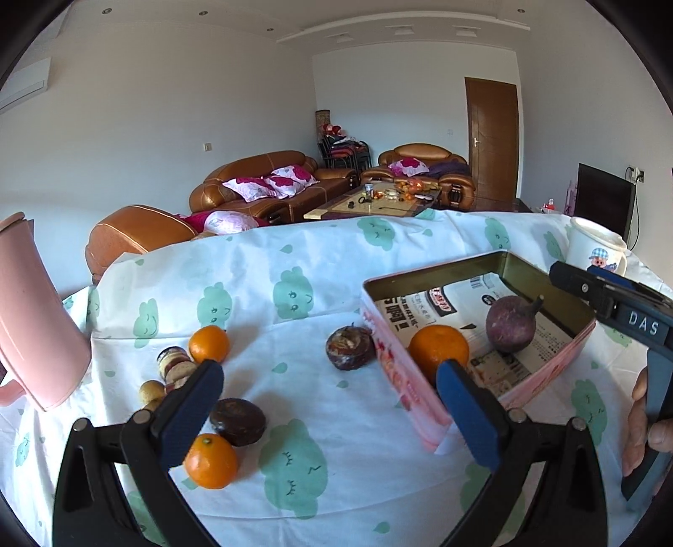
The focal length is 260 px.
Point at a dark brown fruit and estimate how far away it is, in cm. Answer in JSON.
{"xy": [349, 348], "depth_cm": 19.6}
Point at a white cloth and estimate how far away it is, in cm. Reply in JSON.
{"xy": [365, 481], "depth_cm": 12.2}
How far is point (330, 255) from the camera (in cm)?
29.2
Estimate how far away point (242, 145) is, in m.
2.676
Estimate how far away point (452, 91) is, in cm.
284.7
